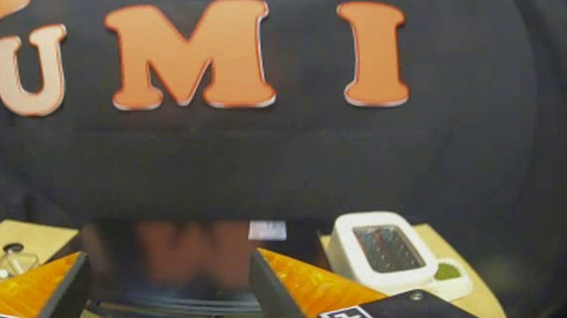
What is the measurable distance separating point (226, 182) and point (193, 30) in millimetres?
434

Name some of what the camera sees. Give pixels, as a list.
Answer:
- white boxy appliance (382,251)

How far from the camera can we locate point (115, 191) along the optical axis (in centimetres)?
77.9

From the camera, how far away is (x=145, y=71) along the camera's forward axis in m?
0.70

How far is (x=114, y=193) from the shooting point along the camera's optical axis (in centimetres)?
78.1

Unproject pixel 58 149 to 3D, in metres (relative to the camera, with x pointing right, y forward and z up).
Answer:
(-0.618, 0.732, 0.028)

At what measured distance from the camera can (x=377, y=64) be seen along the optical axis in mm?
747

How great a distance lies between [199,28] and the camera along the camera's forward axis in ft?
2.21

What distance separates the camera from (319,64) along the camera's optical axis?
0.73 metres

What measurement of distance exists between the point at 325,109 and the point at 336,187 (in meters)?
0.23

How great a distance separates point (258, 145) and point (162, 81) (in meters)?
0.29

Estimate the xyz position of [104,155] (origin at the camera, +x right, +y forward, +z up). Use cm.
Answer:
(-46.6, 74.7, 1.0)

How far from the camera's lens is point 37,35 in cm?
62.2

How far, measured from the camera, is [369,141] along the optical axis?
790 millimetres

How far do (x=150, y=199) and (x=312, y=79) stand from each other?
544 millimetres
